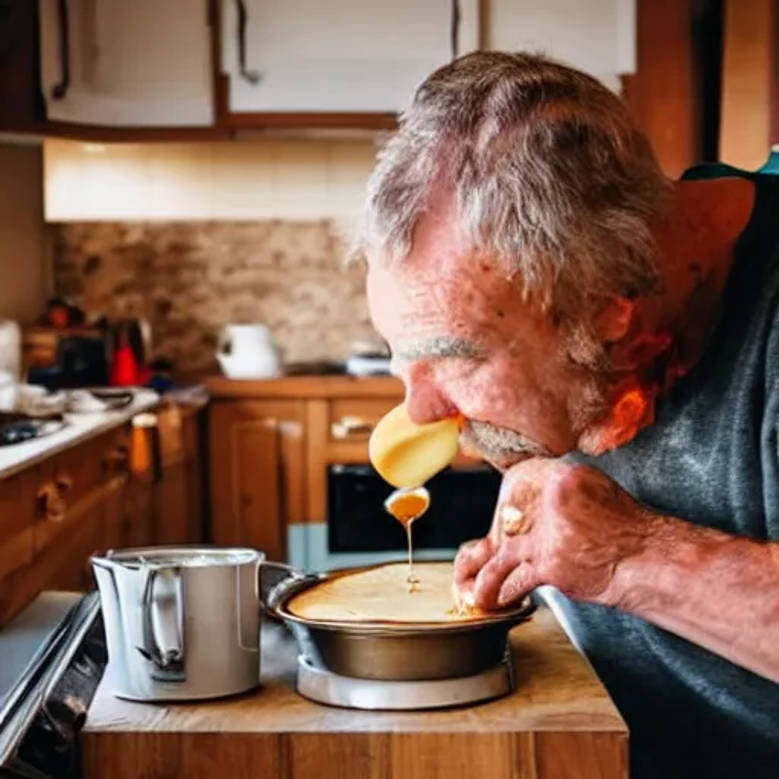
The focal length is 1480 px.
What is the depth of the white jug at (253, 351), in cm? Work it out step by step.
Edges: (215, 356), (279, 357)
Real size ≈ 17.3 cm
Size in the image = √((279 - 215)² + (357 - 356)²) = 64 px
Depth = focal length × real size / size in the image = 1480 × 17.3 / 64 = 400.1 cm
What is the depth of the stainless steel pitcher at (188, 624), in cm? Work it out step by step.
Edges: (104, 623), (261, 623)
Real size ≈ 11.6 cm
Size in the image = 261 - 104 = 157 px
Depth = focal length × real size / size in the image = 1480 × 11.6 / 157 = 109.4 cm
